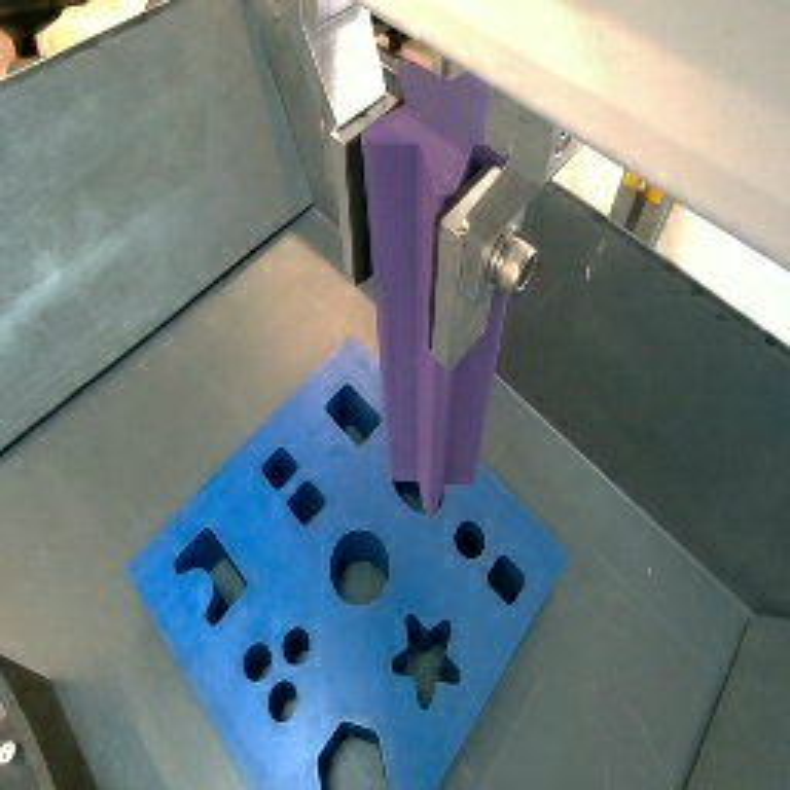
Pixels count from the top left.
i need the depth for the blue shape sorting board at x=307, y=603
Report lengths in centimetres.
Around 33.6cm.
